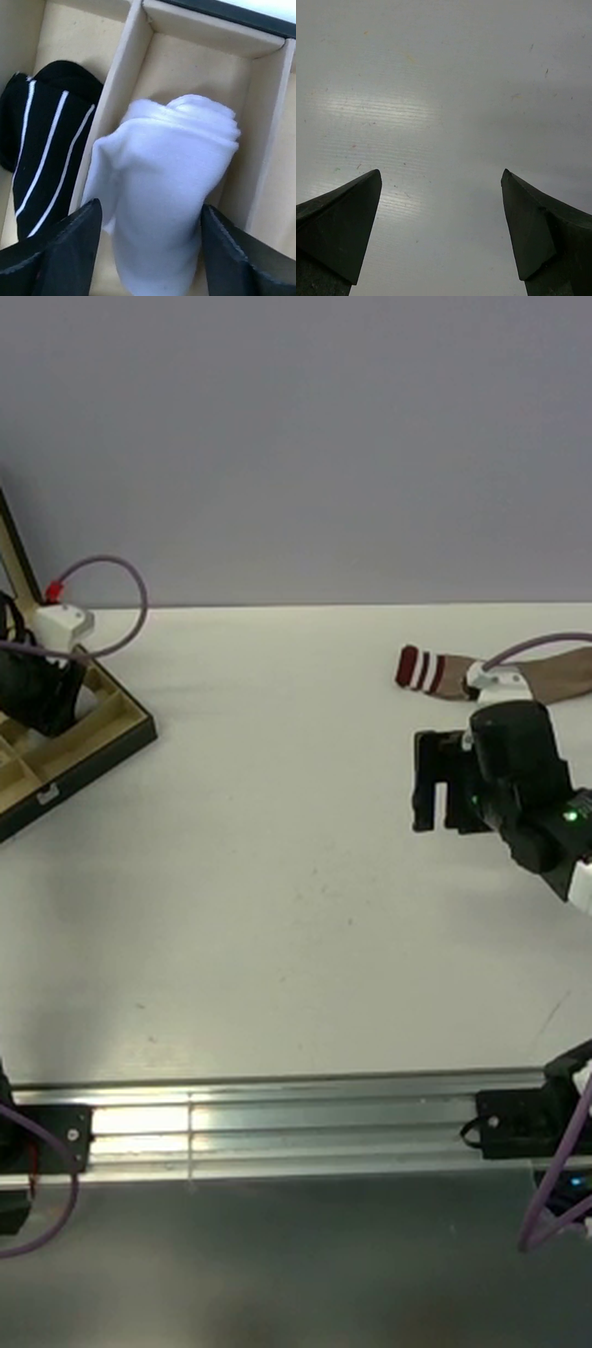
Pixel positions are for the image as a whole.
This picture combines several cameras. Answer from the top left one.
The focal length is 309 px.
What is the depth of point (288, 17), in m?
0.155
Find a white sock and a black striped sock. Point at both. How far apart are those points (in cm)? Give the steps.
White sock: at (163, 163), depth: about 12.2 cm
Black striped sock: at (50, 156), depth: about 13.8 cm
Gap in the image plane: about 5.1 cm
Depth gap = 13.8 - 12.2 = 1.6 cm
Distance = sqrt(gap in the image plane^2 + depth gap^2) = sqrt(5.1^2 + 1.6^2) = 5.3 cm
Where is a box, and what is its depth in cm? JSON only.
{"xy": [270, 140], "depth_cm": 11.5}
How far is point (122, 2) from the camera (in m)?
0.120
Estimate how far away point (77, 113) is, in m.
0.135
